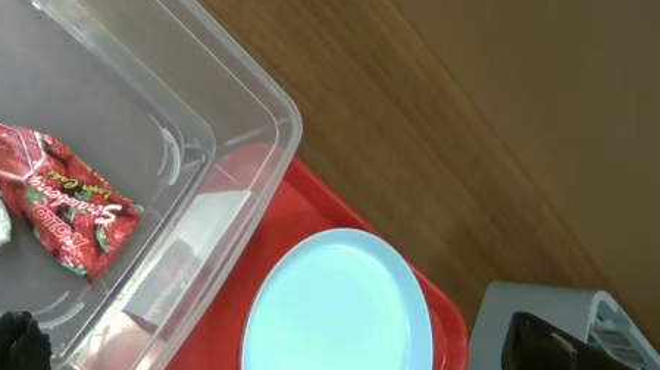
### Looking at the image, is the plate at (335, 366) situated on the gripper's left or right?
right

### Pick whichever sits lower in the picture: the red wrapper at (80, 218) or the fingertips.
the fingertips

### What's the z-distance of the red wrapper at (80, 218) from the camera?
about 27.4cm

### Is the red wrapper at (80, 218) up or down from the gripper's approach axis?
down

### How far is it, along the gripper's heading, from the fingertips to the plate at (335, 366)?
about 19.4cm

